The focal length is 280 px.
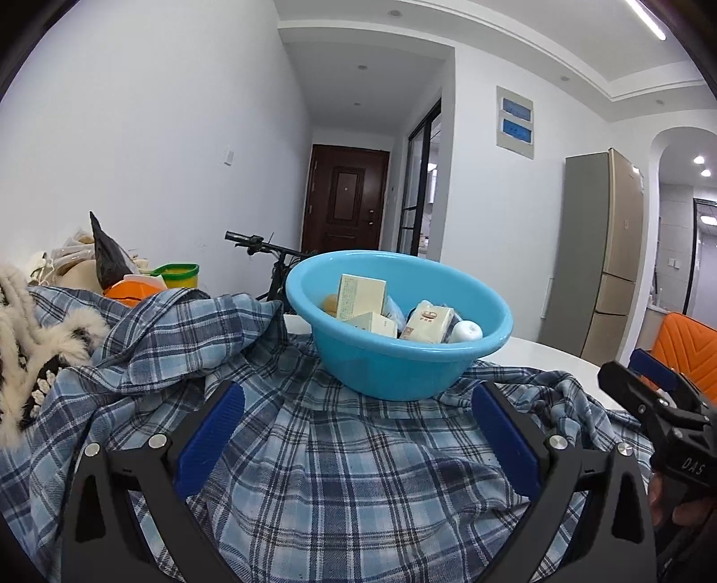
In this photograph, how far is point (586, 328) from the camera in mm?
1304

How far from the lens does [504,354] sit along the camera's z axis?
0.509 metres

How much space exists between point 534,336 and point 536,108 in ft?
5.760

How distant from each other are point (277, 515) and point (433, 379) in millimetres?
207

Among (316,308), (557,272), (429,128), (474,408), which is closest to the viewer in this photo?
(474,408)

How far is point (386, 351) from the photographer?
233mm

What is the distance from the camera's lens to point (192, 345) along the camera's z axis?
218mm

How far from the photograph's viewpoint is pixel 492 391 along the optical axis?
0.314ft

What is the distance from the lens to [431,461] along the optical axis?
8.07 inches

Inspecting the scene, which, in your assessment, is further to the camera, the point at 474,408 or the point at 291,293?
the point at 291,293

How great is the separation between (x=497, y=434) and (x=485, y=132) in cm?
191.5

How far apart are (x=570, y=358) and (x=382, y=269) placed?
50.2 centimetres

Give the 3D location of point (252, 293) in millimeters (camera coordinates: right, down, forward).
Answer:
(-808, -71, 1993)

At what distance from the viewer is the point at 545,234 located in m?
1.593

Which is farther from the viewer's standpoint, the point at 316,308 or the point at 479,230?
the point at 479,230

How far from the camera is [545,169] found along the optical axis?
145.7 cm

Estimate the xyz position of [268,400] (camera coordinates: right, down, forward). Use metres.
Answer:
(-0.093, 0.102, 0.263)
